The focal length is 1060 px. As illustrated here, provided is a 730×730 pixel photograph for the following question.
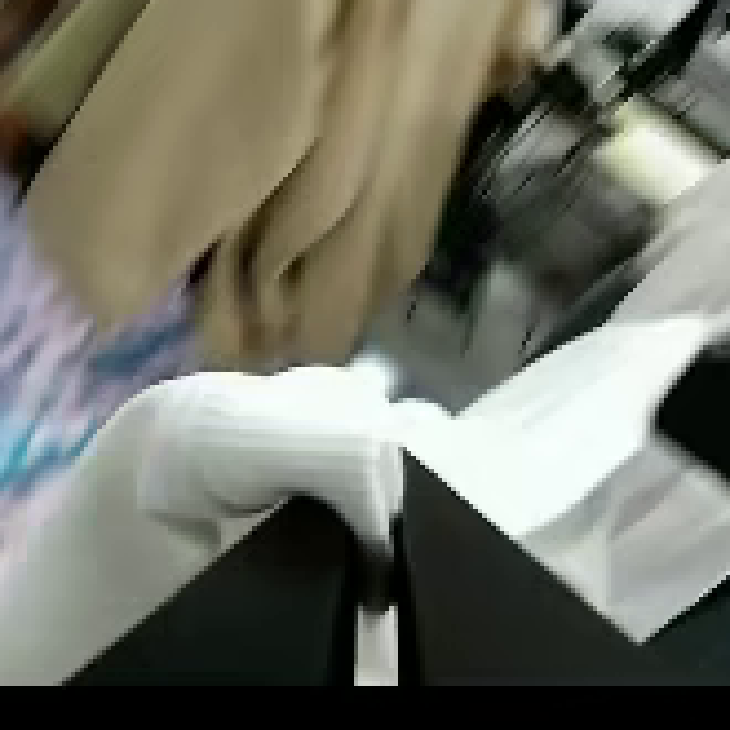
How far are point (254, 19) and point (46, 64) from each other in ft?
0.57

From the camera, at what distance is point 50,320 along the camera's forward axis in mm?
911

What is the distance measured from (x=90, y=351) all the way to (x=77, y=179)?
0.530ft

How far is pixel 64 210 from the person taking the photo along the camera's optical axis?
2.791 ft

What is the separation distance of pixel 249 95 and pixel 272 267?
0.16 m

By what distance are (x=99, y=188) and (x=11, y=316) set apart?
151 millimetres

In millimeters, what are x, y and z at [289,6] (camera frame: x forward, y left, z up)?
(740, 53, 253)

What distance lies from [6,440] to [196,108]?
0.29 m

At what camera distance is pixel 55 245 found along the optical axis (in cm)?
87.4

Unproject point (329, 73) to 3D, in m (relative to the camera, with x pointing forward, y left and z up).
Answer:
(0.786, 0.026, 0.218)

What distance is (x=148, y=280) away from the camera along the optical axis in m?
0.87

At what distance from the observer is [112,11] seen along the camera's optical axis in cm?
77.6

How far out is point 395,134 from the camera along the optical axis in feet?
2.83

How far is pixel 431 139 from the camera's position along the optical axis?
38.91 inches

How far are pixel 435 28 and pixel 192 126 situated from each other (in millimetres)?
241

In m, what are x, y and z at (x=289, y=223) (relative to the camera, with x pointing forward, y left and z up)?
(0.847, 0.060, 0.113)

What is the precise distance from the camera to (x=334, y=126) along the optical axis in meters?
0.81

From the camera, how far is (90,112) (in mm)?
790
